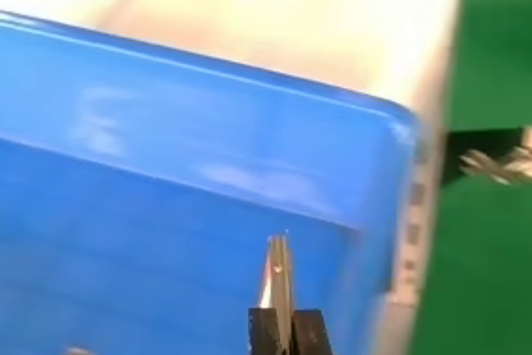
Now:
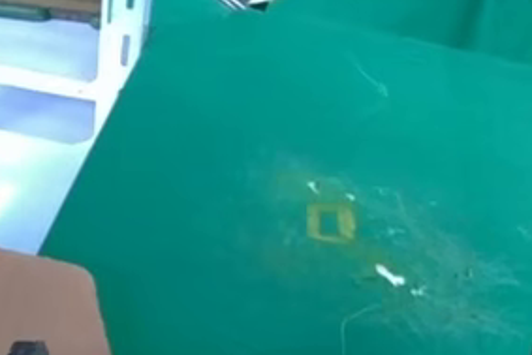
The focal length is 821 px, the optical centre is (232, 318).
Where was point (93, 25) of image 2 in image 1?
hidden
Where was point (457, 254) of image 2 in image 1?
out of view
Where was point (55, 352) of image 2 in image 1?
out of view
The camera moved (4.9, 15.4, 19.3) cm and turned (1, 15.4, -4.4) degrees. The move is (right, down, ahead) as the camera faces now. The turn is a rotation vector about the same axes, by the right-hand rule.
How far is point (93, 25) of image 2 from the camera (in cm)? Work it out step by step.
Match in image 1: hidden, so can't triangulate
Depth by eye ≈ 148.5 cm
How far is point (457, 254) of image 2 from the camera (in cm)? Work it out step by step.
Match in image 1: out of view, so can't triangulate
Depth by eye ≈ 51.4 cm
